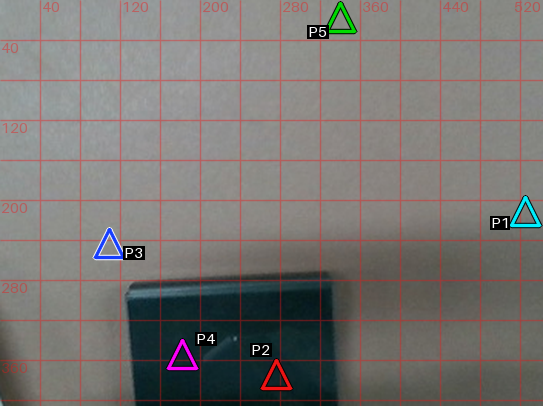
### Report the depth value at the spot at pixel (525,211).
217mm

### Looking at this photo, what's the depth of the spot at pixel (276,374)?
207mm

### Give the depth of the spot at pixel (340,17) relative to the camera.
214mm

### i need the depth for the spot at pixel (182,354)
206mm

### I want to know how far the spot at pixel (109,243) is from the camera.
218mm

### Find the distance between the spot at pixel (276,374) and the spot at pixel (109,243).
77mm

